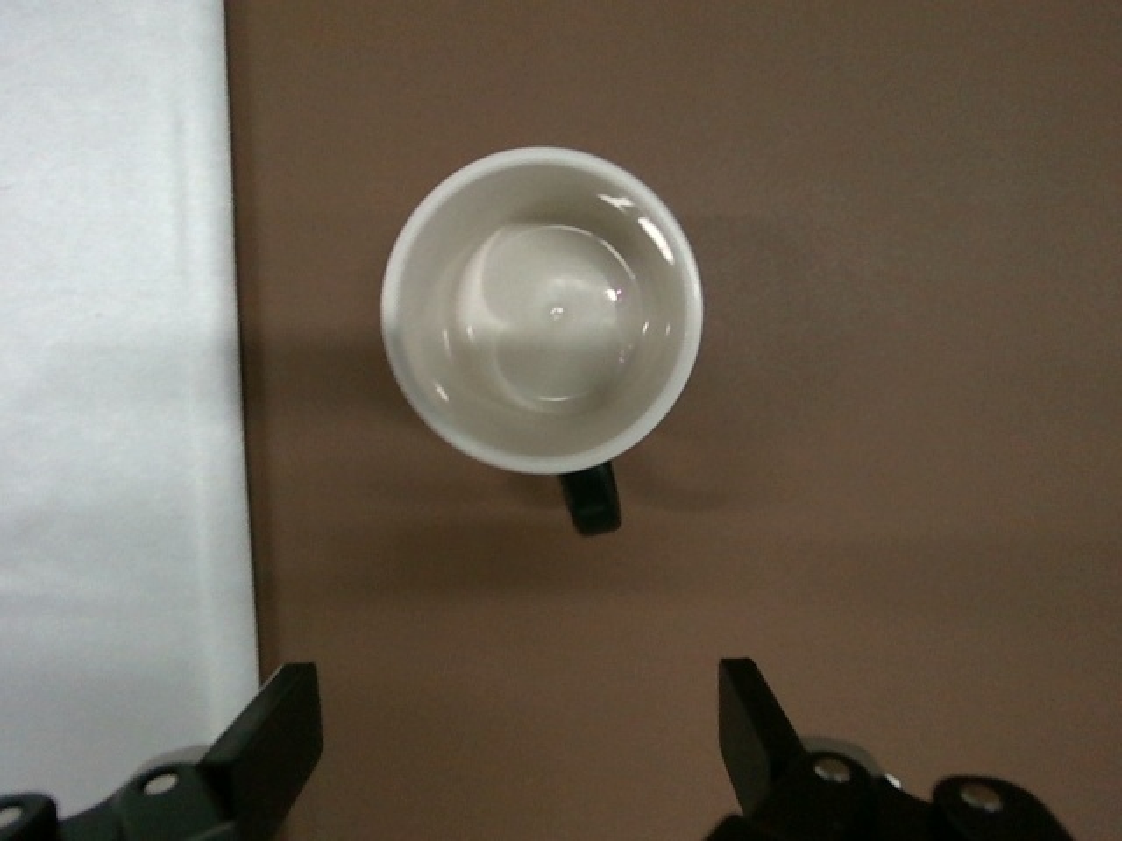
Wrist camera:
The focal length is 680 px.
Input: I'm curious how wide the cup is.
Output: 10.0 centimeters.
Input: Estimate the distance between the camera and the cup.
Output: 28.1 centimeters.
